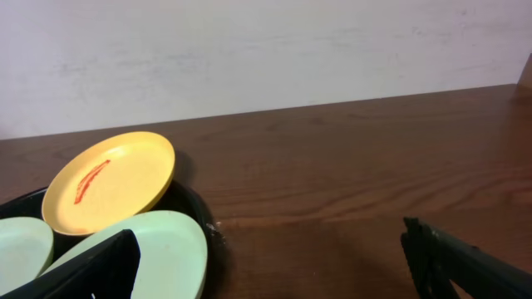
For the mint plate seen at [162, 244] to reach the yellow plate seen at [109, 180], which vertical direction in the image does it need to move? -> up
In the photo, does the mint plate seen at [162, 244] sit to the right or to the left of the fingertips? -> left
Does the gripper move away from the yellow plate seen at [109, 180] when it travels right? Yes or no? -> yes
If the gripper were moved 4 inches forward, would its fingertips pass beyond the mint plate seen at [162, 244]? Yes or no? -> no
